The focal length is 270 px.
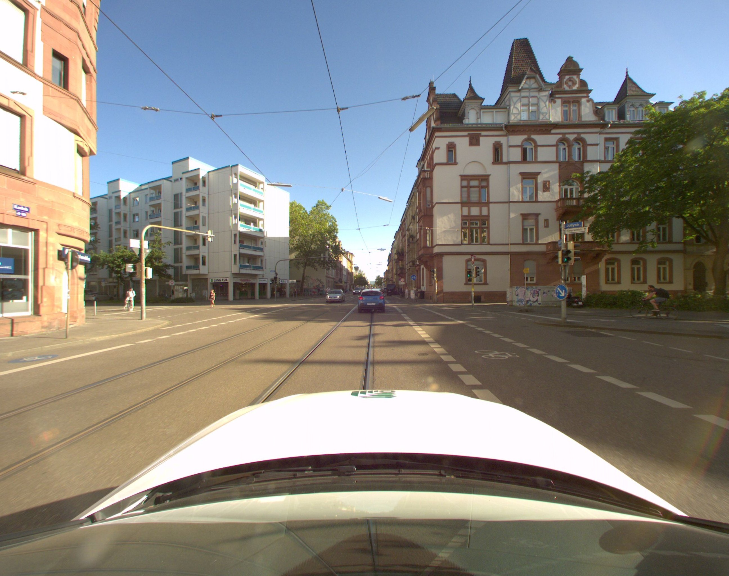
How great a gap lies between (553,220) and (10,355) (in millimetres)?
33665

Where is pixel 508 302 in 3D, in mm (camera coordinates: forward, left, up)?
(22800, -11639, -1304)

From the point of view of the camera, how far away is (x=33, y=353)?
6.84 m

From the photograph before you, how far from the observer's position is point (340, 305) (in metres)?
24.1

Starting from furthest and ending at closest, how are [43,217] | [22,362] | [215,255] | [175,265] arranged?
1. [175,265]
2. [215,255]
3. [43,217]
4. [22,362]

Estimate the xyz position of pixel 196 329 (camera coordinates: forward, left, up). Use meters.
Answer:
(10.82, 6.86, -1.68)

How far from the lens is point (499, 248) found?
2637 cm

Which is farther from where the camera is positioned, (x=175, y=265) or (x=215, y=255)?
(x=175, y=265)

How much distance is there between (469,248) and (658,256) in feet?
58.9

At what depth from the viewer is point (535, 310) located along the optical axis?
19.0 metres

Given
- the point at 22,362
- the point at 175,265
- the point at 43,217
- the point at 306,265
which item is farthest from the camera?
the point at 306,265

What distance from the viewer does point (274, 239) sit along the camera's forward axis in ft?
146

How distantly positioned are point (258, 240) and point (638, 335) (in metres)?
42.4

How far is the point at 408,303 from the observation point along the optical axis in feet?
90.0

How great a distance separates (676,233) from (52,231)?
43730 mm

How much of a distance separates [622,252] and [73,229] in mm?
38781

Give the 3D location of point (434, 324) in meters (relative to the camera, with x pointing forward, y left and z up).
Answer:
(11.01, -2.63, -1.53)

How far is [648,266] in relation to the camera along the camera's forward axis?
2605cm

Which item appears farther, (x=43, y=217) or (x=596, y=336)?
(x=43, y=217)

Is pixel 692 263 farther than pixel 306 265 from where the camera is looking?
No

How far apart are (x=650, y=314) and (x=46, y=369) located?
22.8 meters

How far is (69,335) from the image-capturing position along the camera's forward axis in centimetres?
880

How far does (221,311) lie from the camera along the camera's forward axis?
1937 cm
